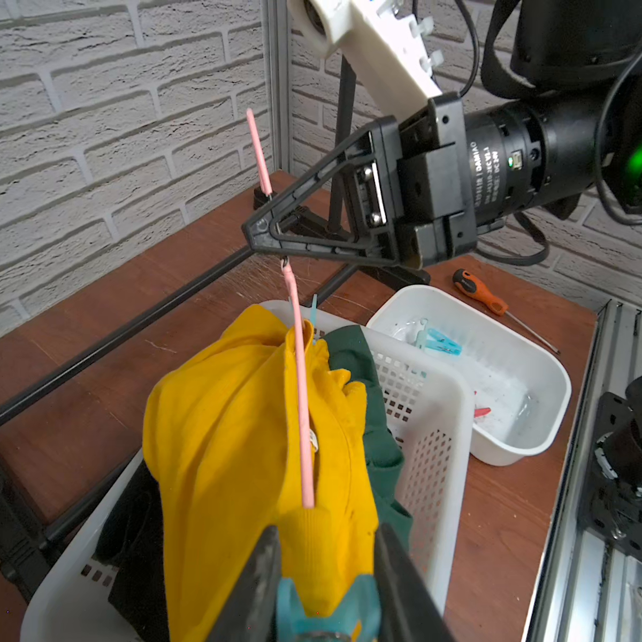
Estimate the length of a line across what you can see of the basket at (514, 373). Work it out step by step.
Real span ~ 25.9 cm
Edge pixels: (414, 285), (548, 447)
Apparent span = sqrt((548 - 414)**2 + (447 - 285)**2) = 210 px
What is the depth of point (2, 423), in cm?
40.8
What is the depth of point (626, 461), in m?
0.409
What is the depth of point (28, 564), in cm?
31.4
